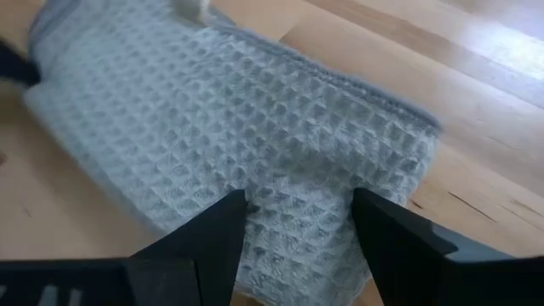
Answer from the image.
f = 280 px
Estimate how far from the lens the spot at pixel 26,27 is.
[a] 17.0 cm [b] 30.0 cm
a
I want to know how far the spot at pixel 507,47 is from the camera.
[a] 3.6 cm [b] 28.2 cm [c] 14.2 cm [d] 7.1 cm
c
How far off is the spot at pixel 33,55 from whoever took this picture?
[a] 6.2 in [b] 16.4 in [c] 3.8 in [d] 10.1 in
a
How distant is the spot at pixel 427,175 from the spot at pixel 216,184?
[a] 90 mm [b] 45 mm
a
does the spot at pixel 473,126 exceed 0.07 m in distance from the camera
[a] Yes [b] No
a
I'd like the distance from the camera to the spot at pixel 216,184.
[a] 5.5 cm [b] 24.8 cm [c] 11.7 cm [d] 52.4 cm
c
